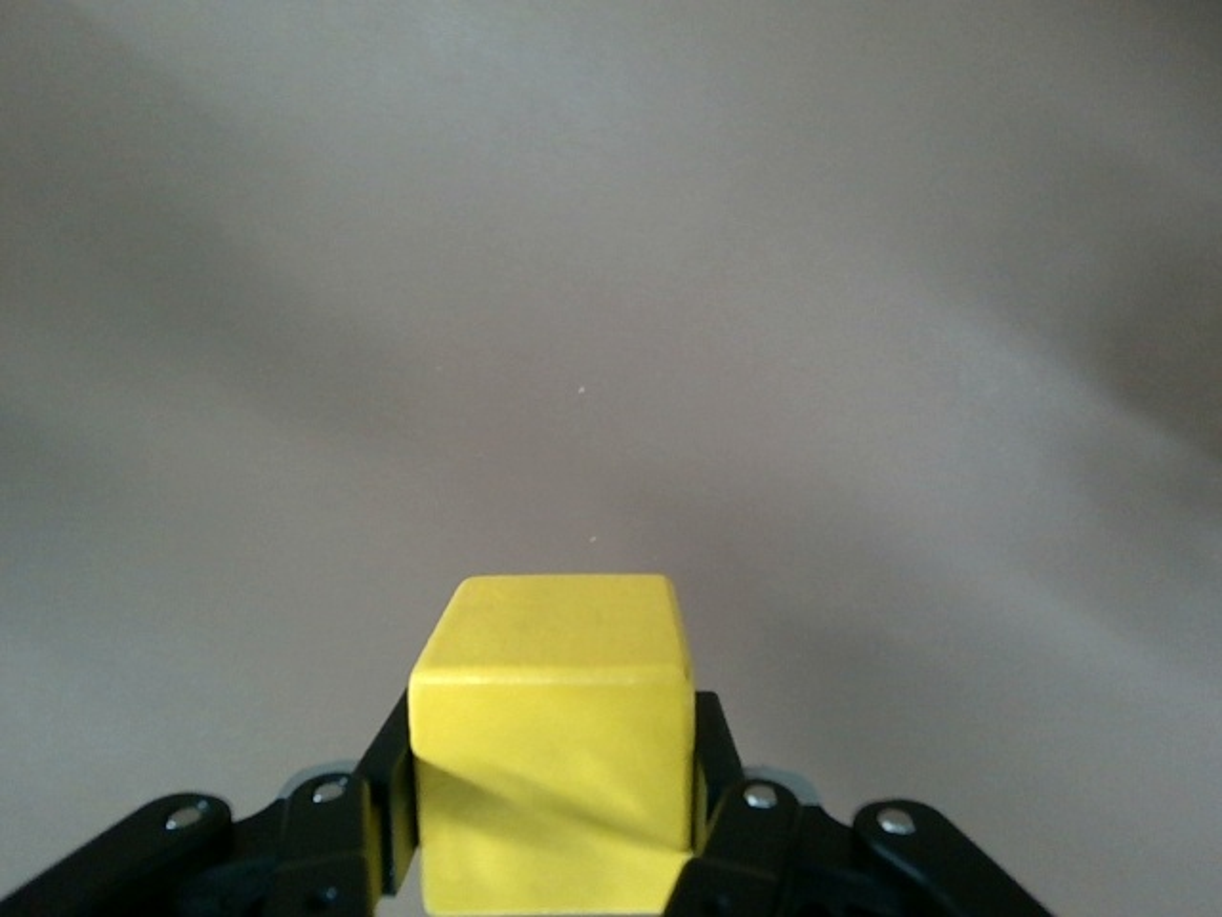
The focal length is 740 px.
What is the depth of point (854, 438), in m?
0.40
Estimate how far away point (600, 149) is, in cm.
37.0
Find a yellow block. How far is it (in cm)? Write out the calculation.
Pixel: (548, 688)
Edges: (413, 746), (692, 742)
Size in pixels = √((692 - 413)² + (746 - 742)²) = 279 px
Real size ≈ 4.9 cm
Depth = focal length × real size / size in pixels = 740 × 4.9 / 279 = 13.0 cm
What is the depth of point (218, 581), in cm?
44.5
